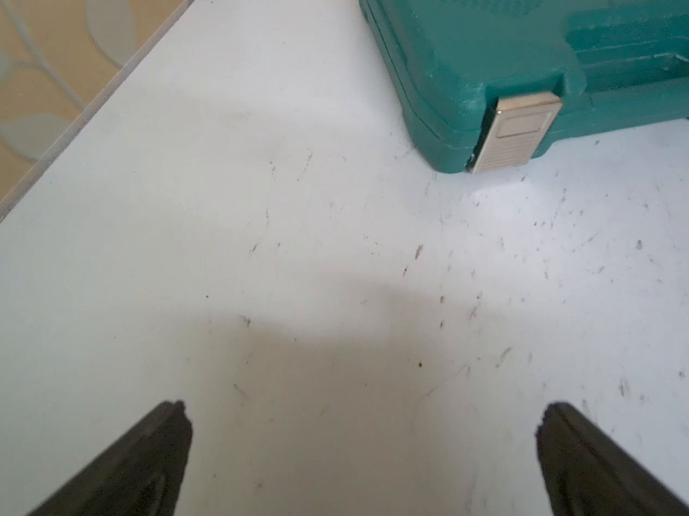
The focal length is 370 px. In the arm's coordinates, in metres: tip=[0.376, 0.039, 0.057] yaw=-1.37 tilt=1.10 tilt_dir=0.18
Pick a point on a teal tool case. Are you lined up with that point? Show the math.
Teal tool case: at (587, 13)
Going straight down, the gripper lands at: (361, 442)
Error right in the picture ≈ 0.114 m
Error up in the picture ≈ 0.172 m
Picture right, in the arm's axes = (cos(yaw), sin(yaw)) = (cos(-1.37), sin(-1.37)) = (0.199, -0.980)
Picture up, in the arm's axes = (-sin(yaw), cos(yaw)) = (0.980, 0.199)
Move = error right × picture right + error up × picture up = 0.114 × (0.199, -0.980) + 0.172 × (0.980, 0.199) = (0.191, -0.077) m
New position = tip + move = (0.376, 0.039) + (0.191, -0.077) = (0.567, -0.038) m
Length of the move = √(0.191² + (-0.077)²) = 0.206 m
Lined up (within 0.02 m)? 0.206 ≥ 0.02, so no
